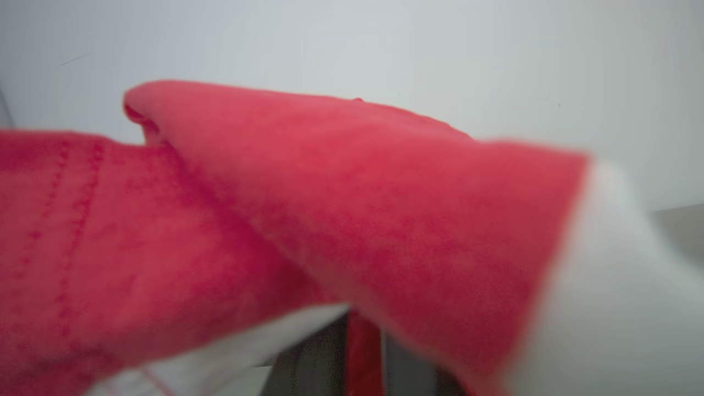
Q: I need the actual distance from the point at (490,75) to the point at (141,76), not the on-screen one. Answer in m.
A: 0.676
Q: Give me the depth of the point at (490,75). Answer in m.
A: 0.514
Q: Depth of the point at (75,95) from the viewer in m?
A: 0.521
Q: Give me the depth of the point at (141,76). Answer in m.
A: 0.511
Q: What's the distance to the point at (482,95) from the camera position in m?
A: 0.527
